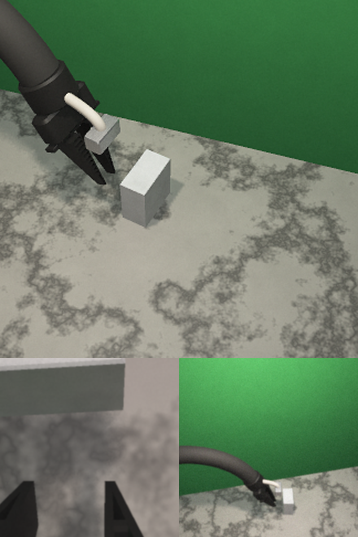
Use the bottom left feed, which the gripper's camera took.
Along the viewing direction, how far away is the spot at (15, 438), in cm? Approximately 15.3 centimetres.
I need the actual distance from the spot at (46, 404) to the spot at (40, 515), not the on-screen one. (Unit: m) Approximately 0.054 metres.
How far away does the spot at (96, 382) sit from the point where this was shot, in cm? Approximately 9.2 centimetres.
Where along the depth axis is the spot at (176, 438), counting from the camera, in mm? Approximately 146 millimetres.
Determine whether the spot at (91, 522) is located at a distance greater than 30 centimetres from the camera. No.
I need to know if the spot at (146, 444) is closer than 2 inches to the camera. No.
